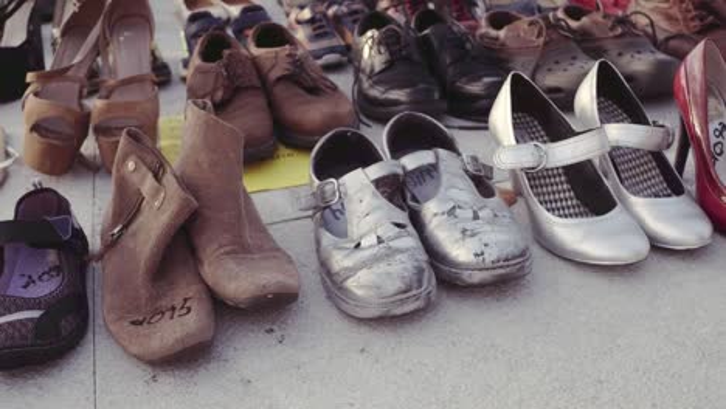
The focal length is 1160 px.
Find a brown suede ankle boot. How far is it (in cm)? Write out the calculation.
Pixel: (151, 259)
Endpoints: (135, 129), (163, 358)
Apparent size = √((163 − 135)² + (358 − 129)²) = 231 px
Real size ≈ 18.3 cm
Distance from the camera = focal length × real size / apparent size = 1160 × 18.3 / 231 = 91.9 cm
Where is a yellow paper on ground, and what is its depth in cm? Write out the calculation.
Pixel: (255, 172)
Endpoints: (160, 135), (307, 178)
Apparent size = √((307 − 160)² + (178 − 135)²) = 153 px
Real size ≈ 15.4 cm
Distance from the camera = focal length × real size / apparent size = 1160 × 15.4 / 153 = 116.8 cm
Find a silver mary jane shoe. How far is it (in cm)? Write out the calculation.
Pixel: (562, 178)
Endpoints: (501, 89), (618, 264)
Apparent size = √((618 − 501)² + (264 − 89)²) = 211 px
Real size ≈ 18.9 cm
Distance from the camera = focal length × real size / apparent size = 1160 × 18.9 / 211 = 103.9 cm
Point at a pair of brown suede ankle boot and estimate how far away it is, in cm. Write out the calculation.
Pixel: (185, 240)
Endpoints: (172, 355), (200, 101)
Apparent size = √((200 − 172)² + (355 − 101)²) = 256 px
Real size ≈ 20.5 cm
Distance from the camera = focal length × real size / apparent size = 1160 × 20.5 / 256 = 92.9 cm
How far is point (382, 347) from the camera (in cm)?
92.2
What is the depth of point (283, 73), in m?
1.184
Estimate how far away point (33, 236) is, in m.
0.927
